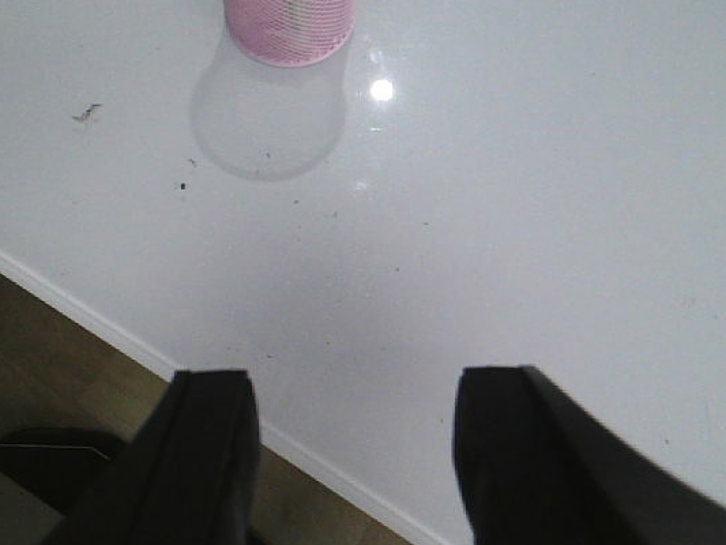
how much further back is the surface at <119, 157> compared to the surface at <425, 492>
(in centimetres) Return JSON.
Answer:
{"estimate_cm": 5.3}
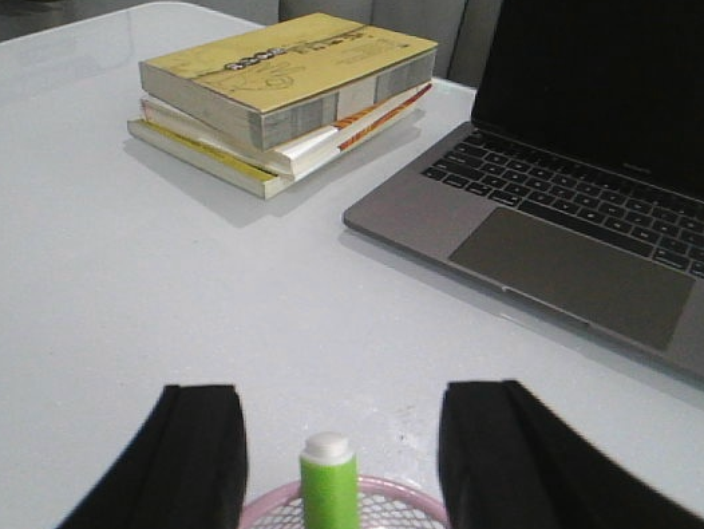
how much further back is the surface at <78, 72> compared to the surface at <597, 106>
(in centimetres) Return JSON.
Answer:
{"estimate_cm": 15.8}
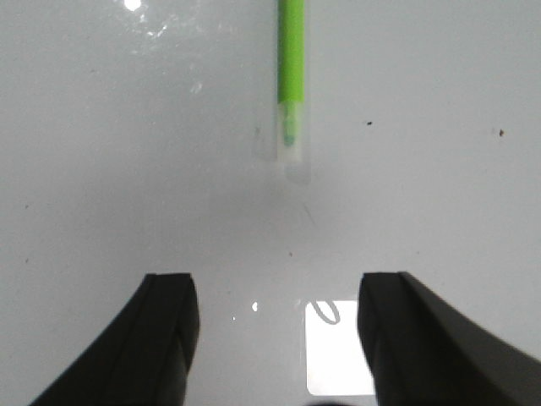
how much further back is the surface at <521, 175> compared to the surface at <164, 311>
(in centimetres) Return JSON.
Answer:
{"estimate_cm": 16.1}
